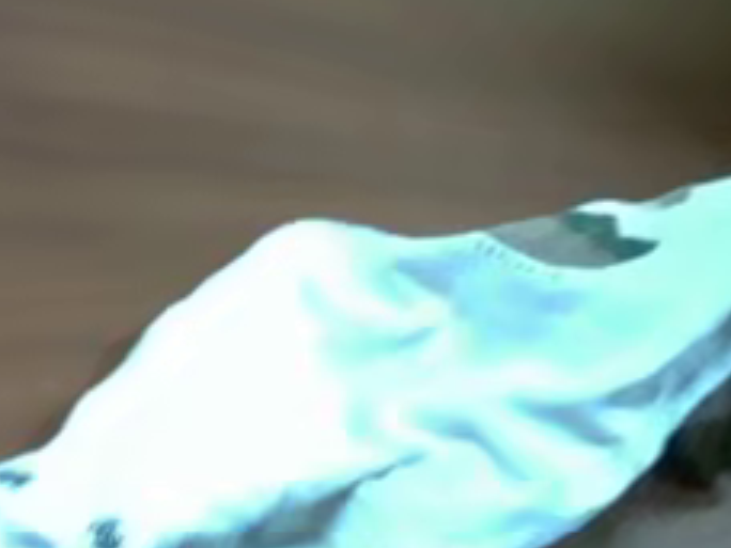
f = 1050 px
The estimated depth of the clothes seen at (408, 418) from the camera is 33.1 cm.
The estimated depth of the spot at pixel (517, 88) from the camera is 67.5 cm.
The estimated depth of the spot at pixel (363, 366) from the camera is 34.1 cm.
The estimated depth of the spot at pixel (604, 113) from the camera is 70.2 cm.
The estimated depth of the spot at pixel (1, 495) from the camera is 27.1 cm.
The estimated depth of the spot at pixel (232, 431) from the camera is 30.7 cm.
